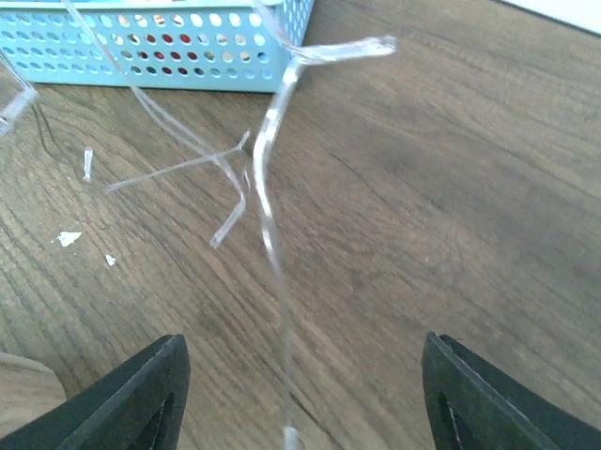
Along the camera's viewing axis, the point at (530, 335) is 207 millimeters out.
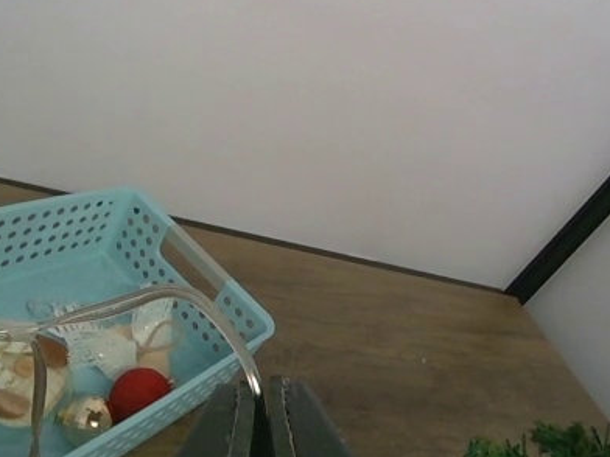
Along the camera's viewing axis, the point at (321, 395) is 628 millimeters out.
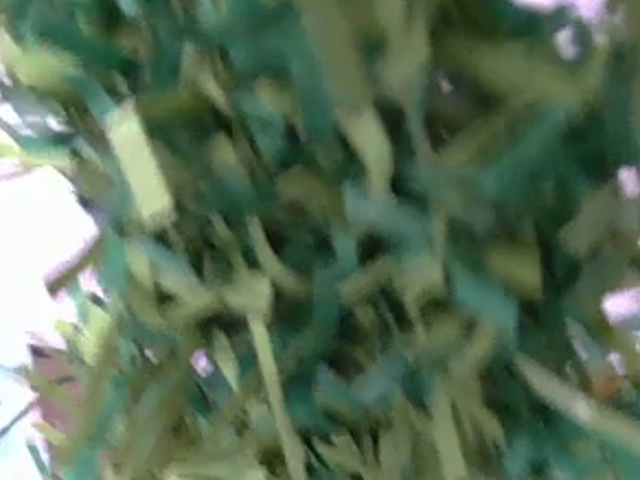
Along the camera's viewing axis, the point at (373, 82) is 79 millimeters out.
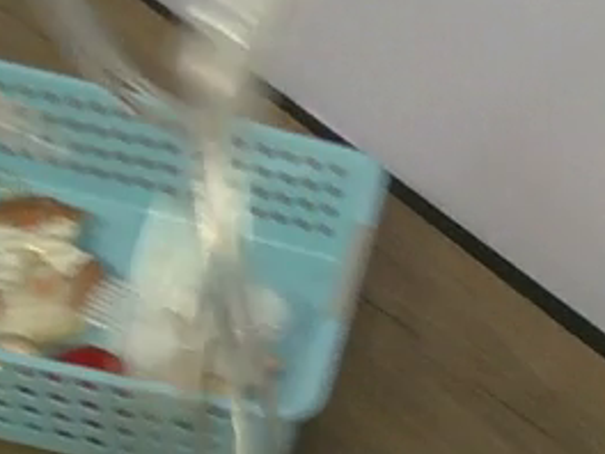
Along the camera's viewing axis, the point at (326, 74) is 716 millimeters out.
